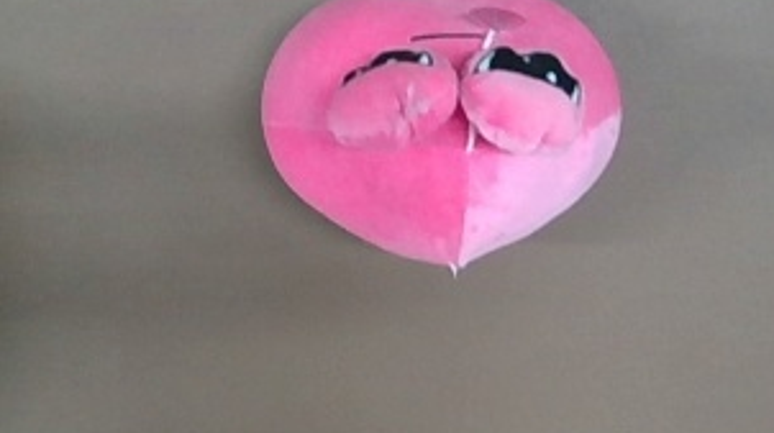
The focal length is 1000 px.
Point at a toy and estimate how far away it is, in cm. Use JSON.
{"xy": [439, 108], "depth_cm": 41.3}
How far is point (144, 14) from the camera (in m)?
0.59
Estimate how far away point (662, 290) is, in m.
0.62
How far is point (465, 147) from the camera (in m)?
0.45
